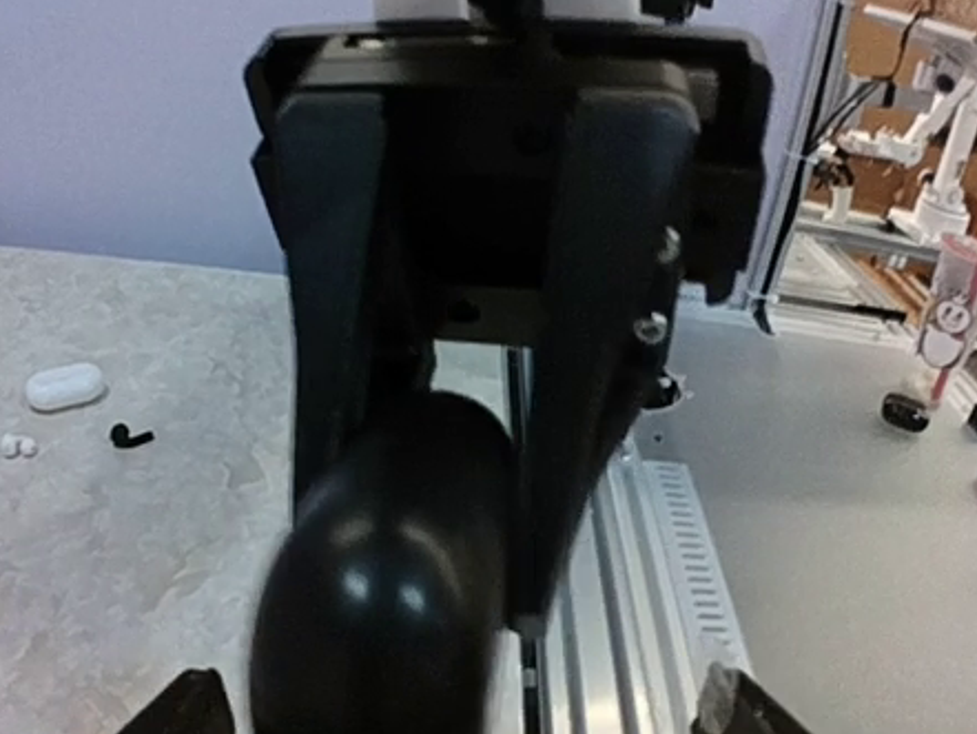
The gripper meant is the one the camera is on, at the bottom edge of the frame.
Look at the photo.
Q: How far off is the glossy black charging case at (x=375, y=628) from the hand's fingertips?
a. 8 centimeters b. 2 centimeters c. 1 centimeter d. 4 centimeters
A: d.
